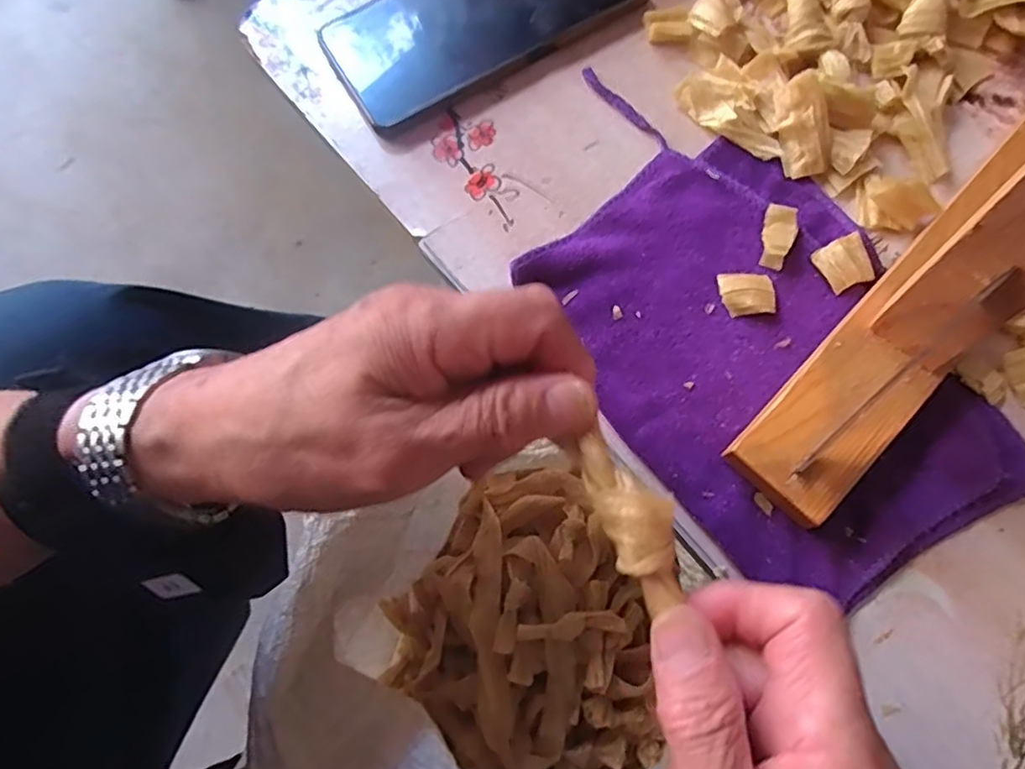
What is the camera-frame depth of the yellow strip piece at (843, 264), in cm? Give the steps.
Opposite edges: (820, 275), (868, 251)
Actual size parallel to the image plane: about 2.5 cm
Size in pixels = sqrt((868 - 820)^2 + (275 - 251)^2) = 54 px
Focal length: about 630 px
Depth = focal length * actual size / size in pixels = 630 * 2.5 / 54 = 29.2 cm
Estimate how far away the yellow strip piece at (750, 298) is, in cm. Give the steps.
Opposite edges: (718, 295), (776, 295)
Actual size parallel to the image plane: about 2.7 cm
Size in pixels = 776 - 718 = 58 px
Depth = focal length * actual size / size in pixels = 630 * 2.7 / 58 = 29.3 cm
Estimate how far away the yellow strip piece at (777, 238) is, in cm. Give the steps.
Opposite edges: (785, 205), (774, 271)
Actual size parallel to the image plane: about 3.2 cm
Size in pixels = sqrt((785 - 774)^2 + (271 - 205)^2) = 67 px
Depth = focal length * actual size / size in pixels = 630 * 3.2 / 67 = 30.1 cm
